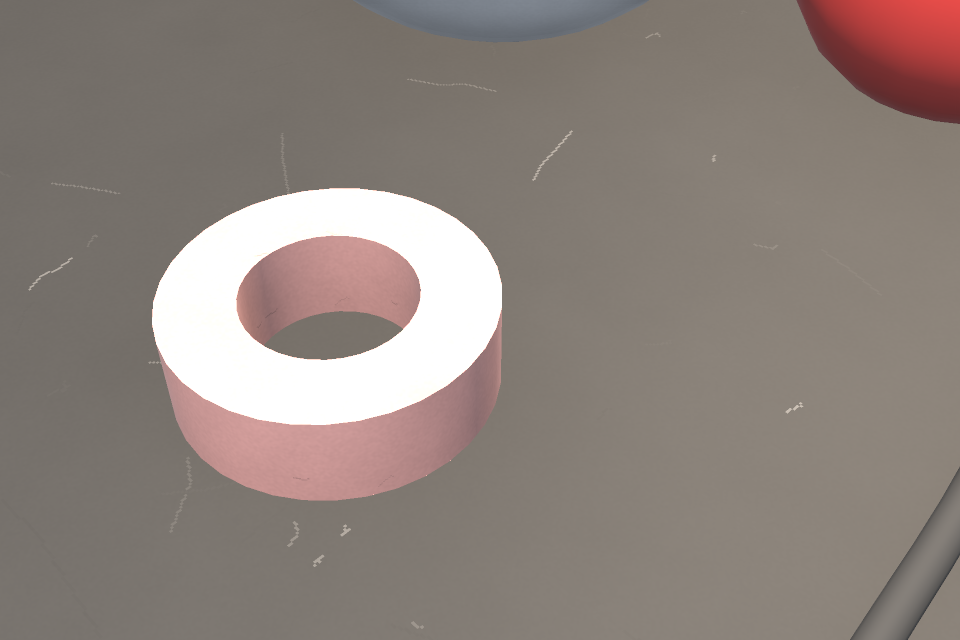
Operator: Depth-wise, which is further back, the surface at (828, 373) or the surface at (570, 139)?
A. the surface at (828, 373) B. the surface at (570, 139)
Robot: B.
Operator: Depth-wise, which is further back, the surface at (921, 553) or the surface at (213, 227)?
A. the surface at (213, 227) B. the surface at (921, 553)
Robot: A.
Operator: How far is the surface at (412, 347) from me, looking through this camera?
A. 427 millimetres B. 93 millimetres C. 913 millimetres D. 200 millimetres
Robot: D.
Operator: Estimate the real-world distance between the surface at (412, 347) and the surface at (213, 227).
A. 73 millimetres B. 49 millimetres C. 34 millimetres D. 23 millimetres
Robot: B.
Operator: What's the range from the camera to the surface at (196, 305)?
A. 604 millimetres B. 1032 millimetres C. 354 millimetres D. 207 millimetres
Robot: D.
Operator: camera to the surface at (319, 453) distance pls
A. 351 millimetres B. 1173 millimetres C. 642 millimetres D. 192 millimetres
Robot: D.
